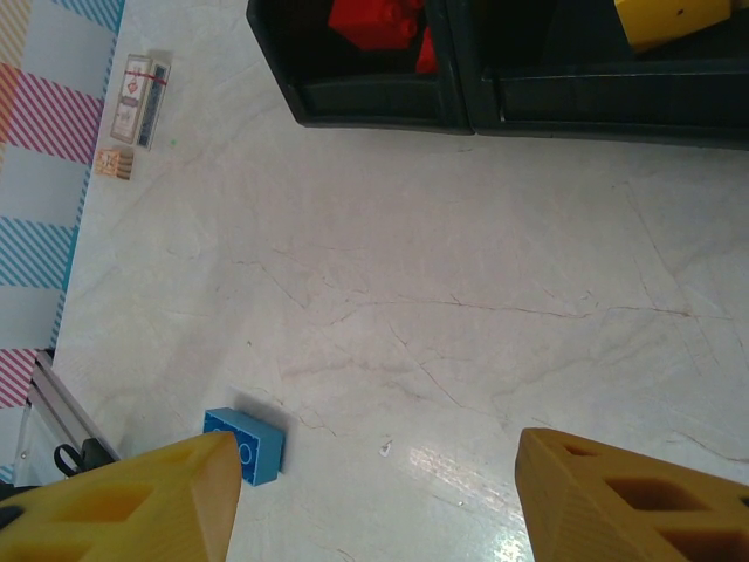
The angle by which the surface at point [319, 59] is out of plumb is 2 degrees.
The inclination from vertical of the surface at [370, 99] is 40 degrees.
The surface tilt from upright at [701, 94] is 43 degrees.
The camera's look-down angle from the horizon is 52 degrees.
